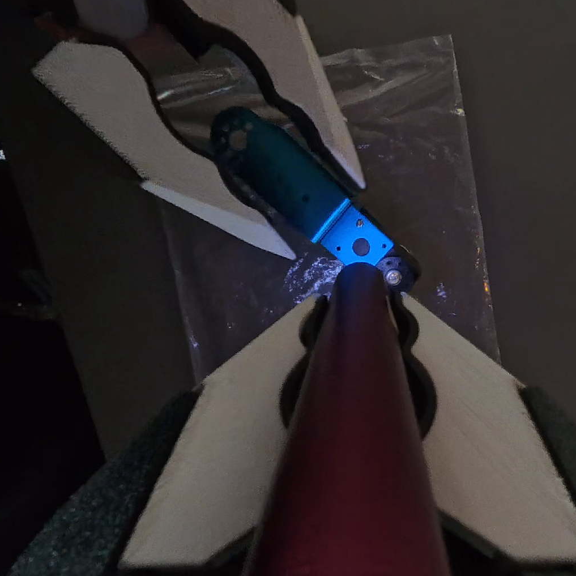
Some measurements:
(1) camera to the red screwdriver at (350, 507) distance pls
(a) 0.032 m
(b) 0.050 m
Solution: b
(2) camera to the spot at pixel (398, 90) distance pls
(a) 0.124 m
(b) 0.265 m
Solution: b
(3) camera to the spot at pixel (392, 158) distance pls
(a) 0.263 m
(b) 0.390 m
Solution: a
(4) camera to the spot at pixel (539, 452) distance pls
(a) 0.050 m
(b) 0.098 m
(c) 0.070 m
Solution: c
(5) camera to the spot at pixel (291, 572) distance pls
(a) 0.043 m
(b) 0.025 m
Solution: a
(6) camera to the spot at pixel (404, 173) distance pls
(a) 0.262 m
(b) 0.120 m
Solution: a
